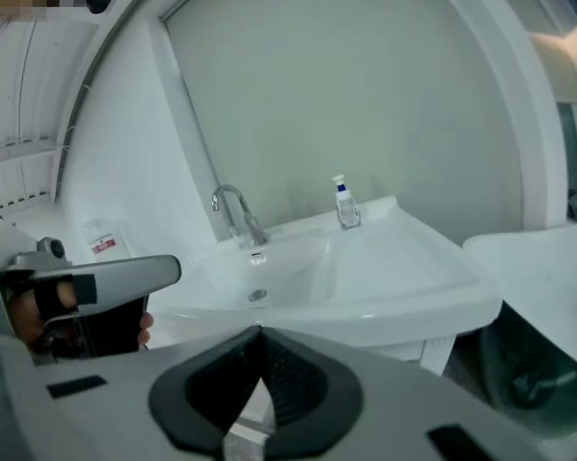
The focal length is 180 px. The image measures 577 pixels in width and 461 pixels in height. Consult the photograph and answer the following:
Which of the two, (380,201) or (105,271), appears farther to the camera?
(380,201)

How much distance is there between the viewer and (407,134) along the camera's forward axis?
24.17 inches

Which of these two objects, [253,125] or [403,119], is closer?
[403,119]

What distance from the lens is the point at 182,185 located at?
791 mm

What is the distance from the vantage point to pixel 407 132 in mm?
610

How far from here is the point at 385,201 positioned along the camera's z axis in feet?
1.816

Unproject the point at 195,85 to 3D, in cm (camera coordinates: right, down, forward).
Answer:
(-49.8, -83.6, 76.1)

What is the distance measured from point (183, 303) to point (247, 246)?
0.322 metres

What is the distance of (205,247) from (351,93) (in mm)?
977

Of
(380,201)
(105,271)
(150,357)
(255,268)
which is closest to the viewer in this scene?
(150,357)

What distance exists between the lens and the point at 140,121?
29.53 inches

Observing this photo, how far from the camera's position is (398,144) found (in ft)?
2.088

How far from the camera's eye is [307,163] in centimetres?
75.5

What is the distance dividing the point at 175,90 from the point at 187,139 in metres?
0.341

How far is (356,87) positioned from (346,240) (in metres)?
0.641

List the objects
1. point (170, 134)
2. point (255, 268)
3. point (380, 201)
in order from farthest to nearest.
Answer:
point (170, 134) → point (255, 268) → point (380, 201)

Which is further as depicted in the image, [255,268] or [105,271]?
[255,268]

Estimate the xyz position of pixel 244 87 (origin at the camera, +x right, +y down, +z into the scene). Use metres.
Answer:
(-0.196, -0.698, 0.714)

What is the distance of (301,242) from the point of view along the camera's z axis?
57.8 centimetres

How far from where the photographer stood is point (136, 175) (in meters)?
0.872

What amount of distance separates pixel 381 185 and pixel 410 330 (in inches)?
26.52

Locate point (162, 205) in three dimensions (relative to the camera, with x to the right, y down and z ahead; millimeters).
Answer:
(-724, -157, 871)

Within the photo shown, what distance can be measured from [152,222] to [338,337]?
122.5cm
